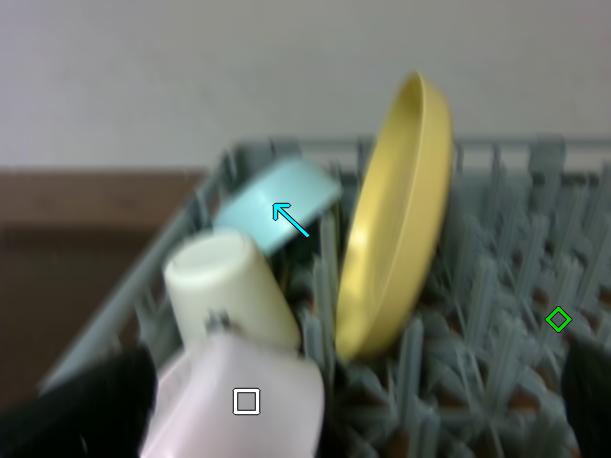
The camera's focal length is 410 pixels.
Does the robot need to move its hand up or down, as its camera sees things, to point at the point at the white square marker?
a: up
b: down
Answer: b: down
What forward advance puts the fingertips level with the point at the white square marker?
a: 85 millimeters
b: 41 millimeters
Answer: b: 41 millimeters
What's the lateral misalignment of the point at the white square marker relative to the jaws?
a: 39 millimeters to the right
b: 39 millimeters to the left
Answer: b: 39 millimeters to the left
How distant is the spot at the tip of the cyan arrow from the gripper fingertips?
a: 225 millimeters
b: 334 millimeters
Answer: a: 225 millimeters
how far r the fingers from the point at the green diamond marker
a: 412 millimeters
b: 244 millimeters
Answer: b: 244 millimeters
